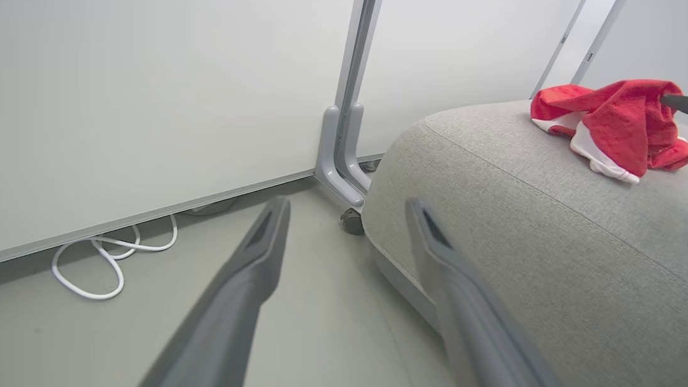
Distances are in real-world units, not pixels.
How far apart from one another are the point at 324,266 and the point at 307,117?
312 mm

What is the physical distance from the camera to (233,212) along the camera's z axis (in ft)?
2.292

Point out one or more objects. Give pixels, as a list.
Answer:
- white cable (105, 263)

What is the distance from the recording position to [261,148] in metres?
0.625

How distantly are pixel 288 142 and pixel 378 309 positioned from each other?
379 millimetres

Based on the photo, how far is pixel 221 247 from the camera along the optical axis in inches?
24.19

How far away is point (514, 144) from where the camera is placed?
38.5cm

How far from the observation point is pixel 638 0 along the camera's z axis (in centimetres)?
96.2

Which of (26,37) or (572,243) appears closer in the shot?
(572,243)

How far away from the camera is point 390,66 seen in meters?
0.724

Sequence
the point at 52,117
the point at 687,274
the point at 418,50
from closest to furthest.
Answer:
the point at 687,274 → the point at 52,117 → the point at 418,50

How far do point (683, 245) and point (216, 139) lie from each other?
63.2 centimetres

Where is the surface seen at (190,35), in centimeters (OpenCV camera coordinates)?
(-21.6, -22.4, 43.1)

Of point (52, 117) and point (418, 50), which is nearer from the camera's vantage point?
point (52, 117)

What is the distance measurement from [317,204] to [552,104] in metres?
0.530

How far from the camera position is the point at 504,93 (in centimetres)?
115.4

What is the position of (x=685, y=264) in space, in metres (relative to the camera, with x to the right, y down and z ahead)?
(0.310, 0.065, 0.255)

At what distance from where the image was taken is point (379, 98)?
768mm
